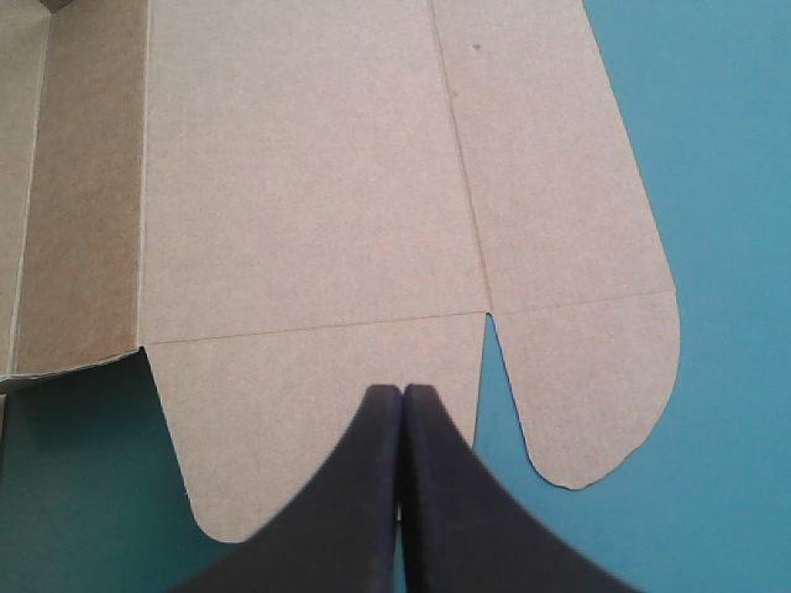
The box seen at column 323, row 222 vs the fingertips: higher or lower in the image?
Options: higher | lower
higher
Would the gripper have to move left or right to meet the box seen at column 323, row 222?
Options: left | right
left
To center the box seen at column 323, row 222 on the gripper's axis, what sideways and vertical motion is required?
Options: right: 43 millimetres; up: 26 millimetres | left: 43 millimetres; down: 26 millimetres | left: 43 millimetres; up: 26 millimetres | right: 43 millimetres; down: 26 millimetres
left: 43 millimetres; down: 26 millimetres
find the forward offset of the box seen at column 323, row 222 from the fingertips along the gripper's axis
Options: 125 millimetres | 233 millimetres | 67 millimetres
233 millimetres
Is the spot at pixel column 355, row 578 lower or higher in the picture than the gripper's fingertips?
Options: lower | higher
lower
